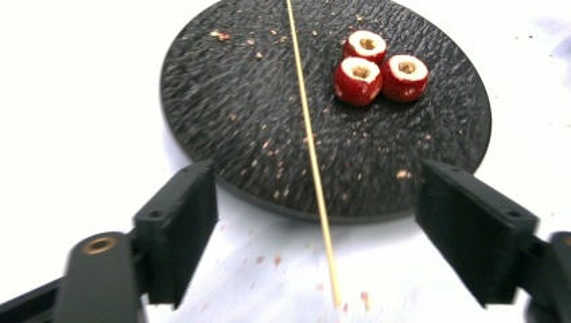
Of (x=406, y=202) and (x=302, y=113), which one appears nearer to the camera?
(x=406, y=202)

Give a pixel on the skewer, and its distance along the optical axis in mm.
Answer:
[310,141], 171 mm

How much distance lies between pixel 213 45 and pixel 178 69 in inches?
1.42

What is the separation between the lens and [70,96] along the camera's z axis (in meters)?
0.191

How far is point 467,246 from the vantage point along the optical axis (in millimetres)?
78

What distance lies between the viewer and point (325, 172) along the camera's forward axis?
0.520 ft

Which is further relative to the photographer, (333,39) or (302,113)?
(333,39)

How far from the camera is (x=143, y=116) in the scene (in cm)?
18.7

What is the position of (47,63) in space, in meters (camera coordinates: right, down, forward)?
(-0.168, -0.069, 0.205)

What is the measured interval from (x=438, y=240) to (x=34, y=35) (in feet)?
0.966

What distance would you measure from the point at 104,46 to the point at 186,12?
0.072 meters

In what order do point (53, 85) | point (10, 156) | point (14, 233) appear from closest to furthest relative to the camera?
point (14, 233)
point (10, 156)
point (53, 85)

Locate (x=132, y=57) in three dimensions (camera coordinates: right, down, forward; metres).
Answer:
(-0.113, -0.077, 0.214)

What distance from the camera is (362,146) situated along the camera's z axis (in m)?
0.174

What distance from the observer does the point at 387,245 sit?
6.06 inches

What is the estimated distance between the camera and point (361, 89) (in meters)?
0.179

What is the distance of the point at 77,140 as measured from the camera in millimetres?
174

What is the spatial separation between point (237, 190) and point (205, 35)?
0.410 feet
